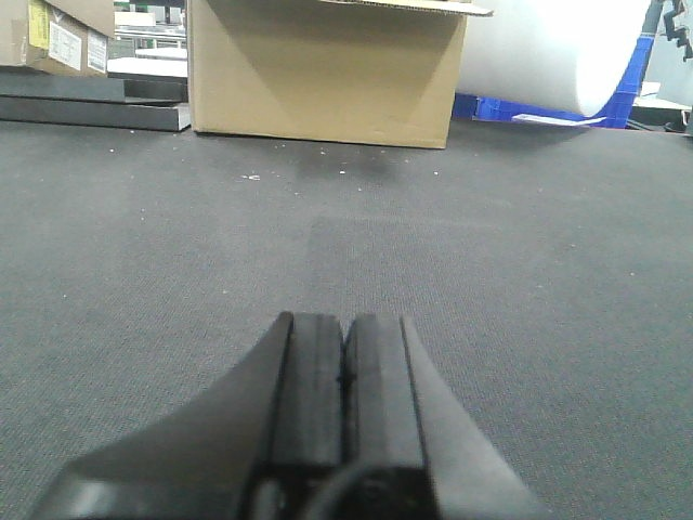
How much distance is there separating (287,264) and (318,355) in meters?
0.377

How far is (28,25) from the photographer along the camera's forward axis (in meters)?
0.735

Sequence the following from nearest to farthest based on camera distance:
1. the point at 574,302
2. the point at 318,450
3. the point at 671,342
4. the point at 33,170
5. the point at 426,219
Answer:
the point at 318,450, the point at 671,342, the point at 574,302, the point at 426,219, the point at 33,170

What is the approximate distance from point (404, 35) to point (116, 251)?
0.596 meters

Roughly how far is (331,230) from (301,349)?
45.6 centimetres

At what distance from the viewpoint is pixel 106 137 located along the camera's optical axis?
2.756 ft

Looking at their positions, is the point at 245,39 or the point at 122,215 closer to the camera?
the point at 122,215

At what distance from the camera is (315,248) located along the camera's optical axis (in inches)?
20.21

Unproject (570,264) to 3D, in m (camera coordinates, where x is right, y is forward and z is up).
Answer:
(0.228, 0.520, -0.028)

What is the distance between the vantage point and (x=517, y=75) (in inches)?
41.02

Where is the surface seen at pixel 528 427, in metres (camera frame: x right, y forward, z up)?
(0.111, 0.307, -0.109)

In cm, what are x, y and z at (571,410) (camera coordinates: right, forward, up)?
(14.2, 32.4, -10.4)

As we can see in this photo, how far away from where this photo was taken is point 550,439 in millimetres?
300

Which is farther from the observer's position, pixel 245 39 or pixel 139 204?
pixel 245 39

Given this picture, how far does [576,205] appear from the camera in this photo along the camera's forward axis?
693 millimetres

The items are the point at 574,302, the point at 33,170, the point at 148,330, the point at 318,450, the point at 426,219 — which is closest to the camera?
the point at 318,450

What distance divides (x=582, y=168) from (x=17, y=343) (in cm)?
82.0

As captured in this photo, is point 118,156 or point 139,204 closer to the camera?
point 139,204

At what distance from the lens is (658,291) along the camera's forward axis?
0.480m

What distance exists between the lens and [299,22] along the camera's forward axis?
0.834 meters

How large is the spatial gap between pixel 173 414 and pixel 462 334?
1.109 ft

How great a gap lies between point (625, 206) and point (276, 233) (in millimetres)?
472

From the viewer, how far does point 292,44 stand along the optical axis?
846 millimetres
